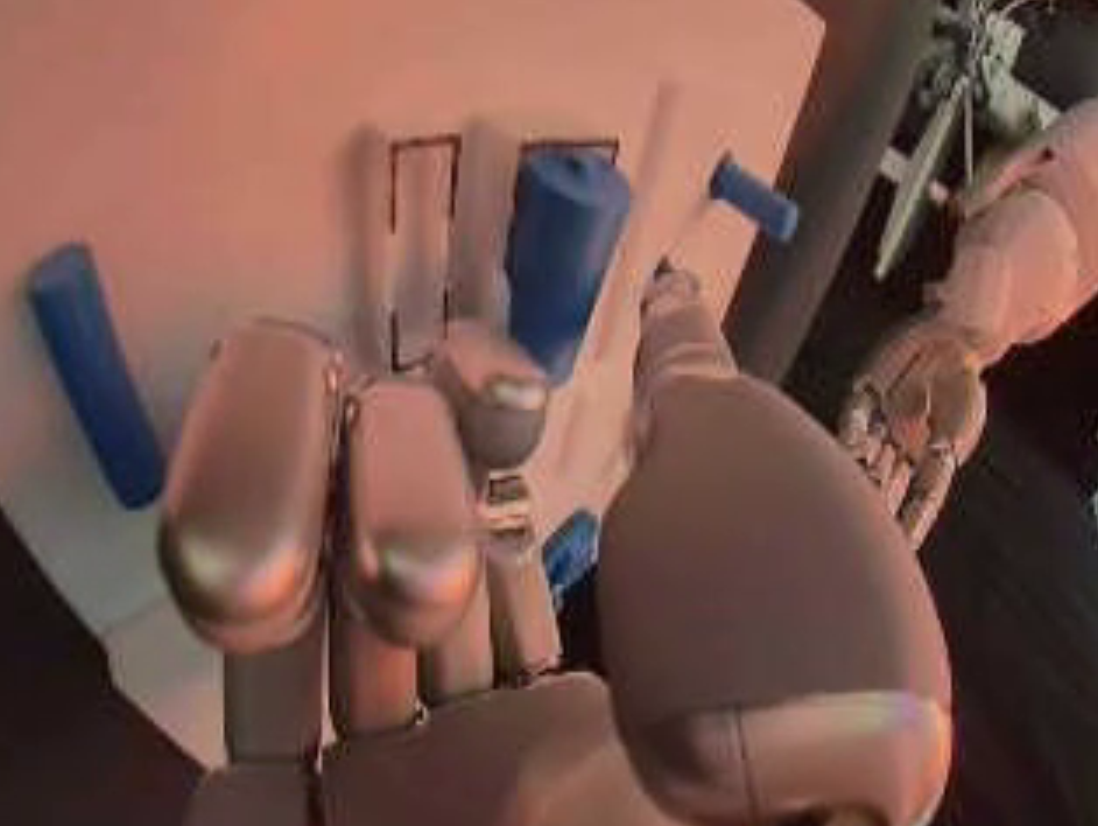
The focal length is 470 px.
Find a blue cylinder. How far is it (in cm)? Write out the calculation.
Position in the image: (561, 253)
Edges: (508, 250), (608, 266)
Apparent span = √((608 − 508)² + (266 − 250)²) = 101 px
Real span ≈ 2.8 cm
Depth = focal length × real span ÷ apparent span = 470 × 2.8 ÷ 101 = 13.0 cm
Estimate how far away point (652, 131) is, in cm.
17.4
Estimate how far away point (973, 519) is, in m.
1.273
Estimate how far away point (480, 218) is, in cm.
12.6
